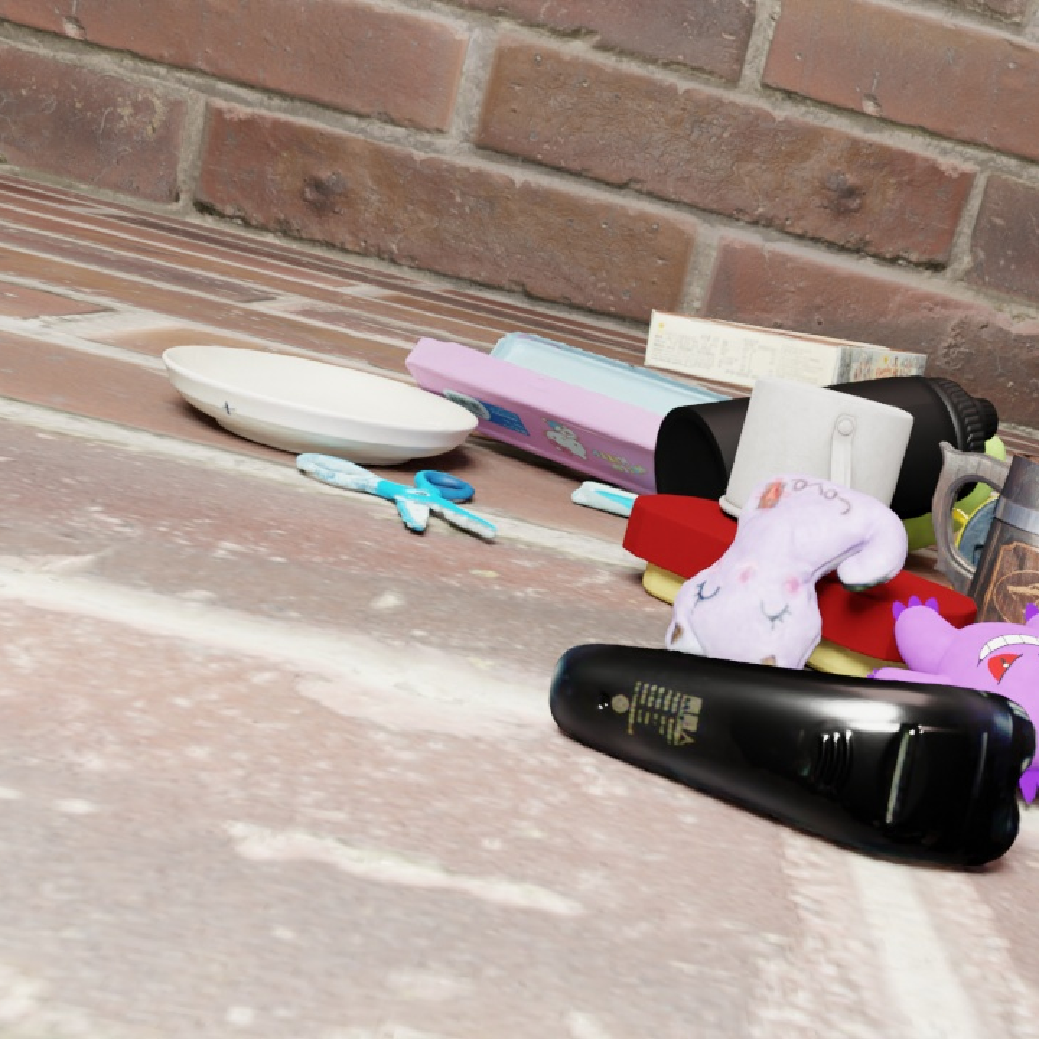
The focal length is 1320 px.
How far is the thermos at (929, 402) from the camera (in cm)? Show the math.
Edge pixels: (663, 421), (983, 451)
True size across the line of sight: about 18.6 cm
Size in the image = sqrt((983 - 663)^2 + (451 - 421)^2) = 321 px
Depth = focal length * true size / size in the image = 1320 * 18.6 / 321 = 76.5 cm
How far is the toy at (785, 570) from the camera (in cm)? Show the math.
Edge pixels: (863, 492), (700, 656)
True size across the line of sight: about 9.5 cm
Size in the image = sqrt((863 - 700)^2 + (656 - 492)^2) = 231 px
Depth = focal length * true size / size in the image = 1320 * 9.5 / 231 = 54.3 cm
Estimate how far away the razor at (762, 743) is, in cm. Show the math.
Edge pixels: (550, 713), (1023, 774)
True size across the line of sight: about 15.0 cm
Size in the image = sqrt((1023 - 550)^2 + (774 - 713)^2) = 477 px
Depth = focal length * true size / size in the image = 1320 * 15.0 / 477 = 41.5 cm
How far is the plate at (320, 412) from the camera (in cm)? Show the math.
Edge pixels: (163, 365), (477, 426)
True size across the line of sight: about 19.1 cm
Size in the image = sqrt((477 - 163)^2 + (426 - 365)^2) = 320 px
Depth = focal length * true size / size in the image = 1320 * 19.1 / 320 = 78.8 cm
